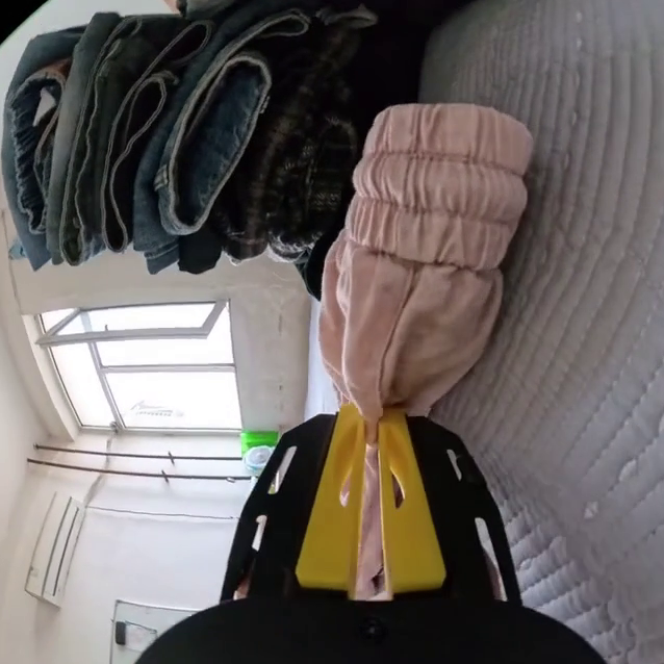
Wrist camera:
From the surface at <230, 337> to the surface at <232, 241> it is 192.6cm.
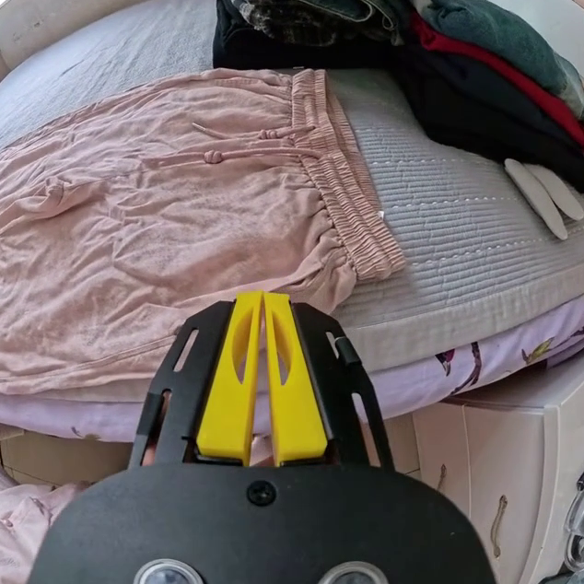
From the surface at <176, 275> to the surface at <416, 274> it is 23.6cm.
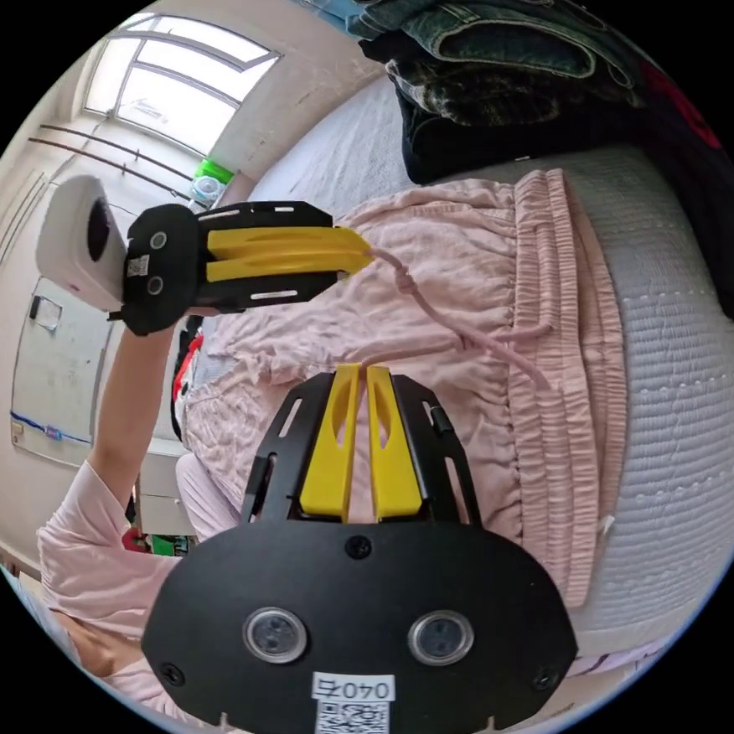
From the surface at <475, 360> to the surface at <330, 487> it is 13.7cm.
